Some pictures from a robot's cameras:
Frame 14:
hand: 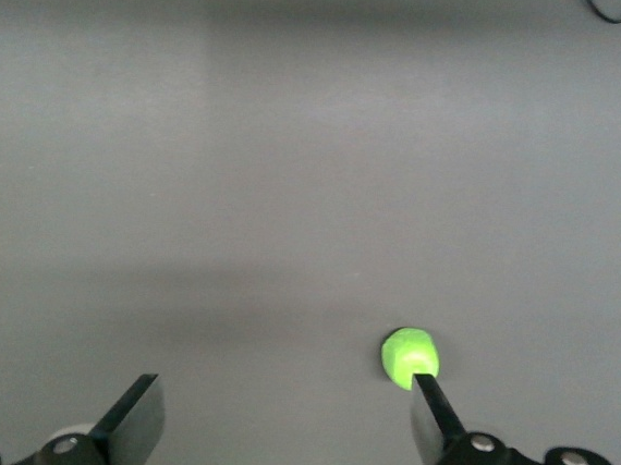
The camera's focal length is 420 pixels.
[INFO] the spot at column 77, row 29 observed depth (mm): 518
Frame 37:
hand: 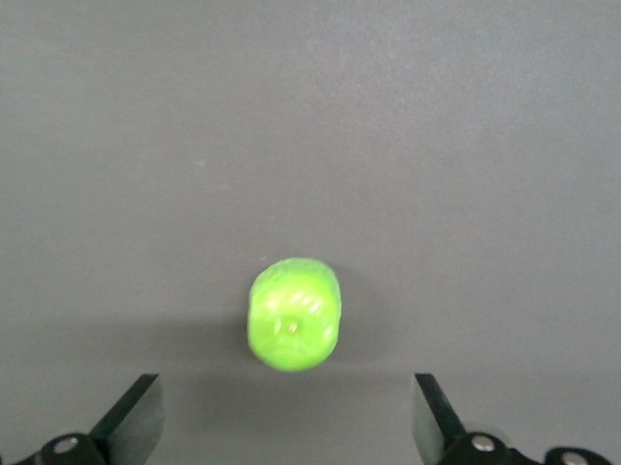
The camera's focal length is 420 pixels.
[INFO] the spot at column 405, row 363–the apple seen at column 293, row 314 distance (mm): 128
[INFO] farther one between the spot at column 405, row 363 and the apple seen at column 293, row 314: spot at column 405, row 363
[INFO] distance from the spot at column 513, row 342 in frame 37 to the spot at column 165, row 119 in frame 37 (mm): 316
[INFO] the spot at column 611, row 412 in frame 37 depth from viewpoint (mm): 333
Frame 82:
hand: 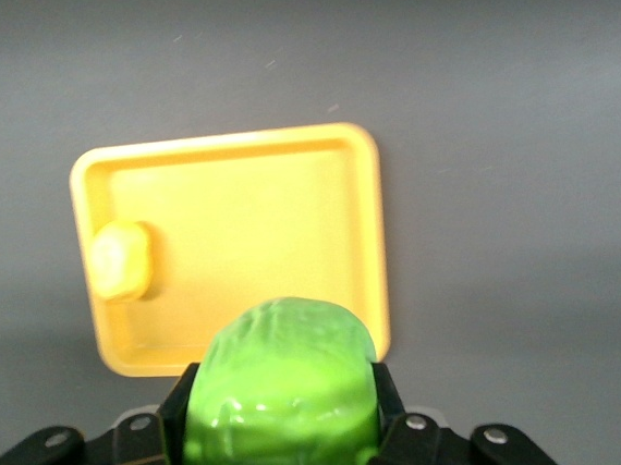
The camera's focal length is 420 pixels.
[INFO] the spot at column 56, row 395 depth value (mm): 525
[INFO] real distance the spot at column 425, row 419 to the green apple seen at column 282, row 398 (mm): 40
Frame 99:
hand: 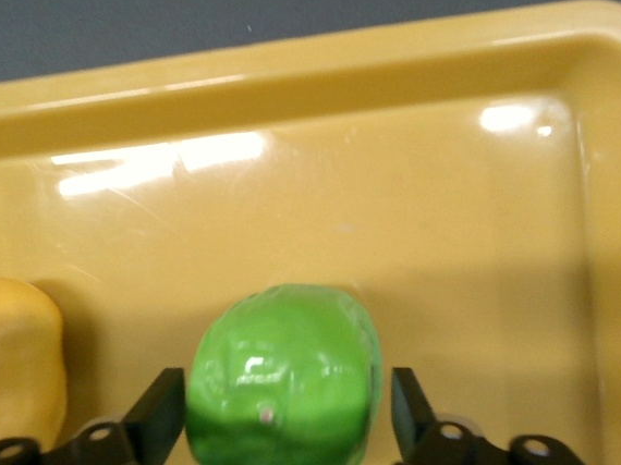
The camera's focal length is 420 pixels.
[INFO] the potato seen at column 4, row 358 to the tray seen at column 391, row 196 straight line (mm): 168
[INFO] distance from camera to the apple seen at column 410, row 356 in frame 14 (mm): 522
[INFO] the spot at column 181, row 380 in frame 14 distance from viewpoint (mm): 598
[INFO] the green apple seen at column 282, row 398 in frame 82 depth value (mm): 122
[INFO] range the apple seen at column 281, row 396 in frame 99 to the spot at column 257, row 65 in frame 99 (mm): 125
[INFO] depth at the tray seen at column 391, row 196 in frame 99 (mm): 184
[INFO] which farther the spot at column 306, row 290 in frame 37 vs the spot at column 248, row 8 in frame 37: spot at column 248, row 8 in frame 37
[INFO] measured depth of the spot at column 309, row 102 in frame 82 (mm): 446
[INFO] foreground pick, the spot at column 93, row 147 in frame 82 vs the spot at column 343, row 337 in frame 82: spot at column 343, row 337 in frame 82
